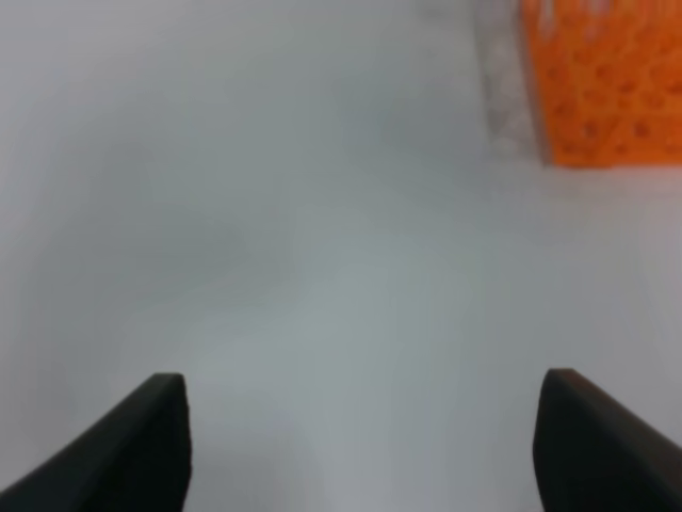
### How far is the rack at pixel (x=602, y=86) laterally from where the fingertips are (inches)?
6.5 inches to the right

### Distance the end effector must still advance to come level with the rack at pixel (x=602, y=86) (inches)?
13.1 inches

